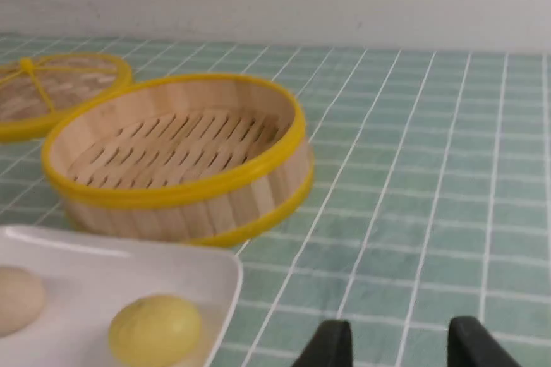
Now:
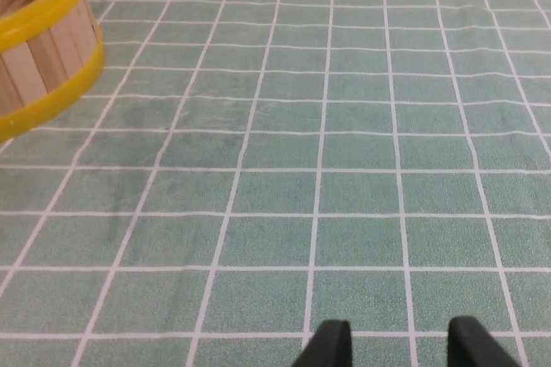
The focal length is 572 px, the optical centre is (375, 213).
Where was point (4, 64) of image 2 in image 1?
[252, 188]
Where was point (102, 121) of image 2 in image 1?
[312, 232]
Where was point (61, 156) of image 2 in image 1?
[283, 260]
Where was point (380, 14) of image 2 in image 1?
[542, 144]
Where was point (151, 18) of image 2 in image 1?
[349, 141]
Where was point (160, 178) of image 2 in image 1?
[356, 285]
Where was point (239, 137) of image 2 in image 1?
[417, 255]
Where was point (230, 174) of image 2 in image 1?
[409, 288]
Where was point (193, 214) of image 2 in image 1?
[381, 321]
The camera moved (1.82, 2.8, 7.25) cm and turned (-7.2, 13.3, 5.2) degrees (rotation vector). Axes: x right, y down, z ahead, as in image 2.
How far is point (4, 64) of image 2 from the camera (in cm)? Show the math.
Match in image 1: (252, 188)
Lens distortion: small
With the camera's turn undone = (252, 188) rotated by (7.2, -13.3, -5.2) degrees = (95, 129)
Shift in x = 95 − 4 = 91 px
Pixels from centre = 95 − 375 = -280 px
Depth = (focal length × move right − pixels from centre × move ahead) / shift = (572 × 1.82 − (-280) × 7.25) / 91 = (1041.04 − (-2030)) / 91 = 3071.04 / 91 = 33.7 cm
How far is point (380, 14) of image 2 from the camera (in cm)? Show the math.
Match in image 1: (542, 144)
Lens distortion: small
With the camera's turn undone = (542, 144) rotated by (7.2, -13.3, -5.2) degrees = (397, 65)
Shift in y = 65 − 14 = 51 px
Pixels from centre = 65 − 213 = -148 px
Depth = (focal length × move down − pixels from centre × move ahead) / shift = (572 × 2.8 − (-148) × 7.25) / 51 = (1601.6 − (-1073)) / 51 = 2674.6 / 51 = 52.4 cm
